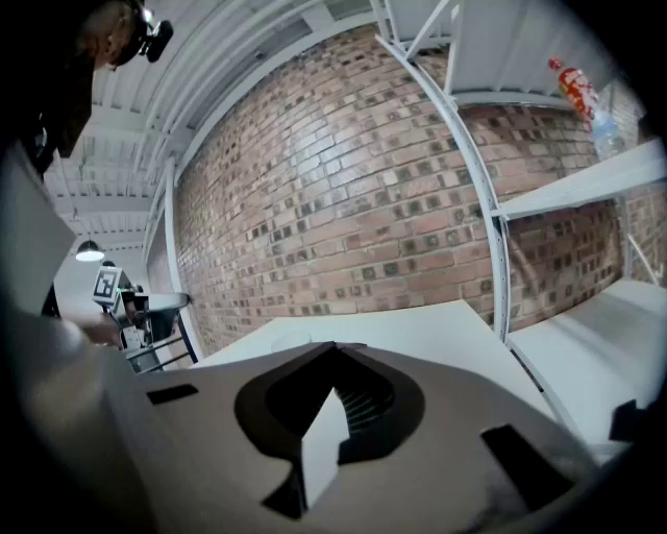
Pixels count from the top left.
In this picture, how far from the camera is the spot at pixel (445, 238)? 445 mm.
What's the z-distance of the spot at pixel (334, 163) from the camera? 560 mm.
Which sits further from the lens, the spot at pixel (219, 165) or the spot at pixel (447, 238)? The spot at pixel (219, 165).
What distance separates the spot at pixel (352, 175) from the camera? 538 mm.
Which would the camera see as farther away: the spot at pixel (326, 241) or the spot at pixel (192, 234)? The spot at pixel (192, 234).
Can you estimate how far the spot at pixel (445, 238) is from the spot at pixel (326, 241)? 427 mm.
Compute the norm of the vector from the spot at pixel (334, 163) to the spot at pixel (219, 165). 951 mm.
